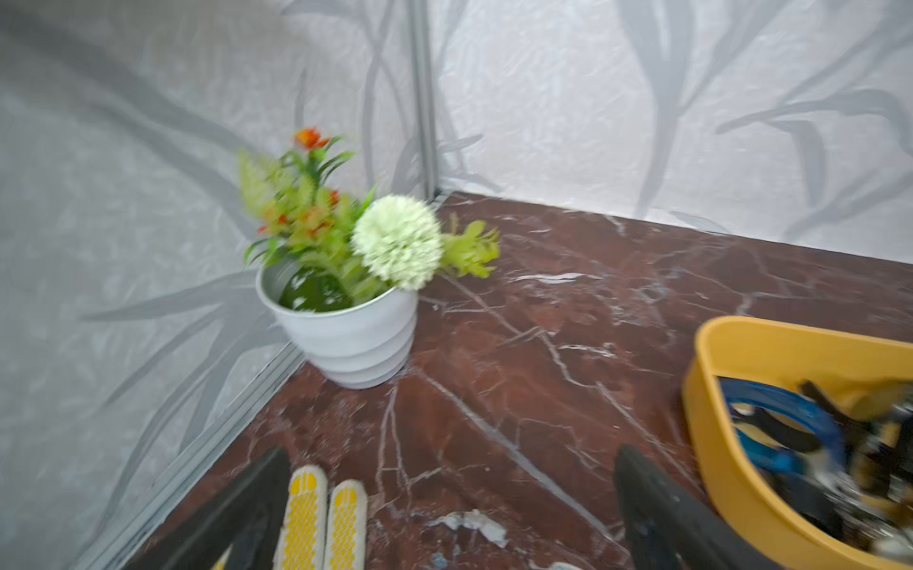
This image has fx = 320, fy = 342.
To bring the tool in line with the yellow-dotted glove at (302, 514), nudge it left.
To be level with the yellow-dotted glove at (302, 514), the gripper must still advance 7.3 centimetres.
